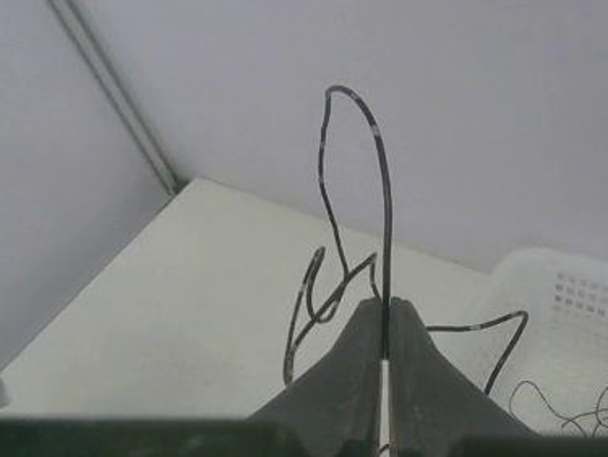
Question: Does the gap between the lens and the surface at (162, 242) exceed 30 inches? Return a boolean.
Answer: True

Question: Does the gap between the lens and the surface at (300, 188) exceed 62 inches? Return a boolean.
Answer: False

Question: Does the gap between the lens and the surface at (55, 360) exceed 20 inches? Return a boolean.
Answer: True

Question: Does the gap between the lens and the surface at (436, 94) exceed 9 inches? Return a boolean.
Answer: True

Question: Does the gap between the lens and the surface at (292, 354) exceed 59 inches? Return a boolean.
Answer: False

